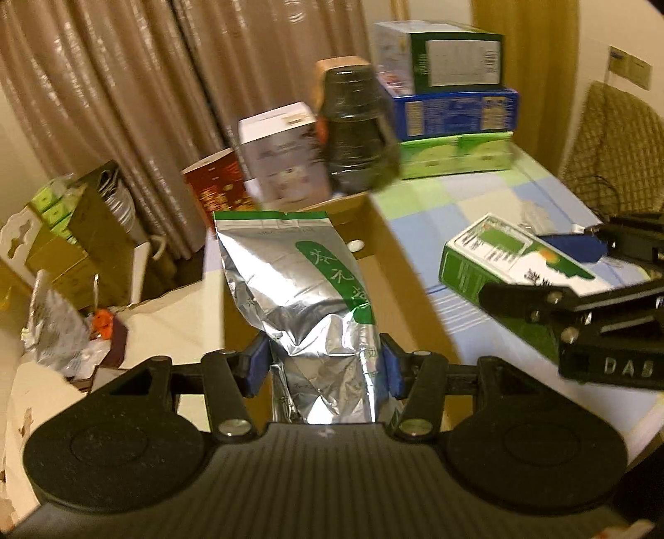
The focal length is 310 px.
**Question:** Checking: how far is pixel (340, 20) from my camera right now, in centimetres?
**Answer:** The depth is 111.0 centimetres.

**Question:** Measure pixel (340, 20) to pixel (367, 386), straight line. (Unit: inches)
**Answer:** It comes to 60.8 inches.

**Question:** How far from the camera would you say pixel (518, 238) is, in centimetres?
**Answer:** The depth is 16.2 centimetres.

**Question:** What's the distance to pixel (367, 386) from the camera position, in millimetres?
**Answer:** 121 millimetres.

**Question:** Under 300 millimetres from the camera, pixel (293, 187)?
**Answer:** No.

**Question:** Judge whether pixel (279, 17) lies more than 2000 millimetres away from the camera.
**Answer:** No.

